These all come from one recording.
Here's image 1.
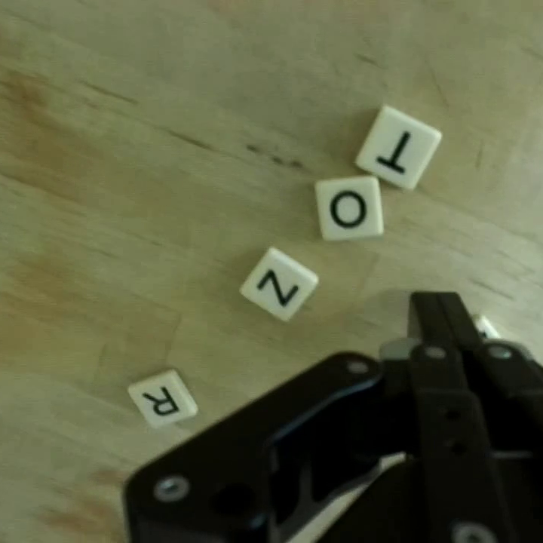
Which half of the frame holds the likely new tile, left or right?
right
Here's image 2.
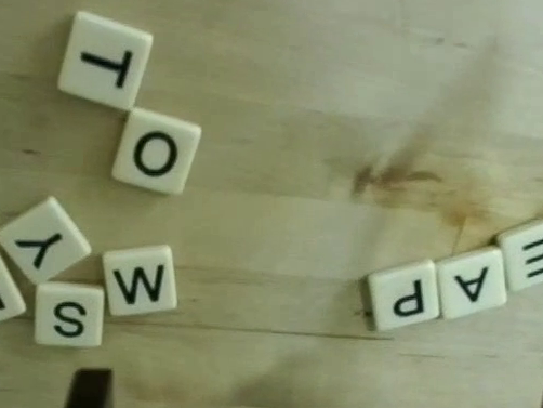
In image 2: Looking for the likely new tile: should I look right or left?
left
